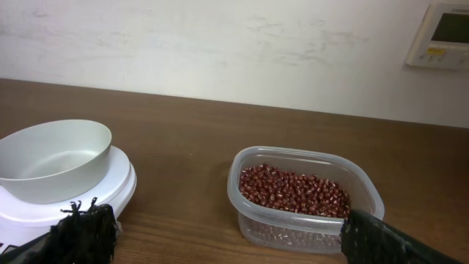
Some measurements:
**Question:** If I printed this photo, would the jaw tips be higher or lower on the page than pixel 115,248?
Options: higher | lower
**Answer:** higher

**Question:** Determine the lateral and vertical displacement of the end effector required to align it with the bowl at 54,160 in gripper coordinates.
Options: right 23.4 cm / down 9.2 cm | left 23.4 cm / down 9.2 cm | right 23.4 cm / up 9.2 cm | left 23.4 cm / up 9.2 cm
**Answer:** left 23.4 cm / down 9.2 cm

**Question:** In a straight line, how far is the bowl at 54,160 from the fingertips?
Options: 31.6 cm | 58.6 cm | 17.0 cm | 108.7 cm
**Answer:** 31.6 cm

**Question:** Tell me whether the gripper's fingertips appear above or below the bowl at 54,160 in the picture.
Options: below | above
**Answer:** below

